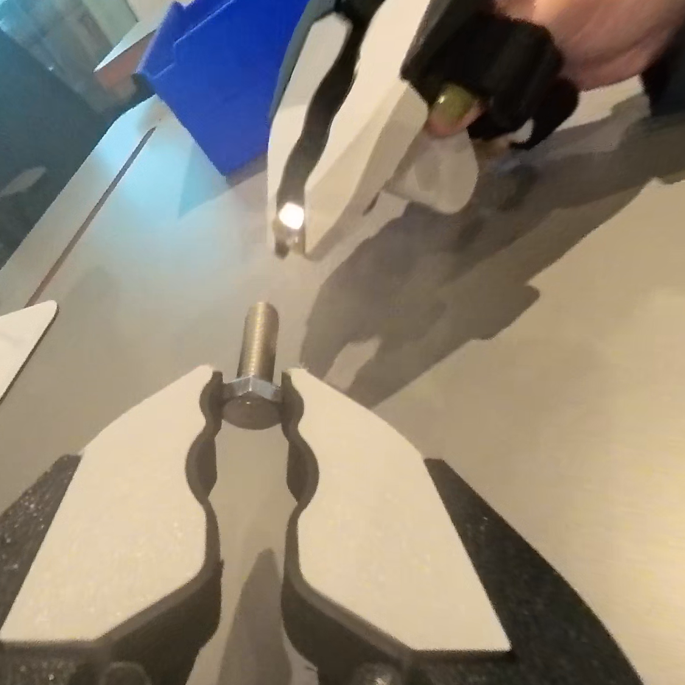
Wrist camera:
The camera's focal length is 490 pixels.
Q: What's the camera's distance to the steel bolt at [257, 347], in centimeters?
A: It's 13.1 centimeters away.
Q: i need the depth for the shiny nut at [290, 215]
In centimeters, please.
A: Estimated at 18.8 centimeters.
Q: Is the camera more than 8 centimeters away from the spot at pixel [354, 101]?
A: yes
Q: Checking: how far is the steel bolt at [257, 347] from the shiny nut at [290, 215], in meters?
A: Looks like 0.073 meters.
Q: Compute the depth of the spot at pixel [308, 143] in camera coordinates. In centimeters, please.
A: That's 19.5 centimeters.
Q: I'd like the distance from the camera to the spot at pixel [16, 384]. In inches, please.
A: Maybe 14.3 inches.
